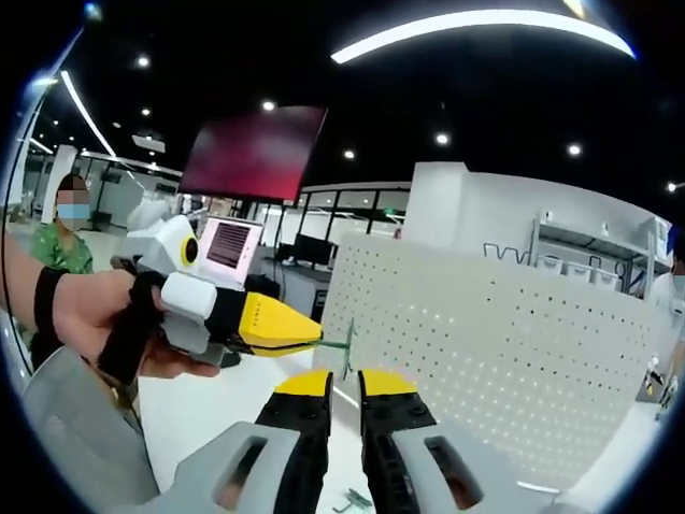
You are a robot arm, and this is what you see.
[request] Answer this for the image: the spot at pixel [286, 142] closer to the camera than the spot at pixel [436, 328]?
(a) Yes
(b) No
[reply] (b)
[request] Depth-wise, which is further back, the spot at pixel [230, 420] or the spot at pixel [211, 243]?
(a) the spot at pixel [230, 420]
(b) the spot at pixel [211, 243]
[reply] (b)
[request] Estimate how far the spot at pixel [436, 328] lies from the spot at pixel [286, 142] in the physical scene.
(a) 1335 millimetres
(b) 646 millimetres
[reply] (b)
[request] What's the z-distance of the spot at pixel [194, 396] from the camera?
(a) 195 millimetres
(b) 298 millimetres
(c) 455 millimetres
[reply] (b)
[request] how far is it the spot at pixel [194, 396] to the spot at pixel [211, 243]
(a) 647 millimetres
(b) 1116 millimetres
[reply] (a)
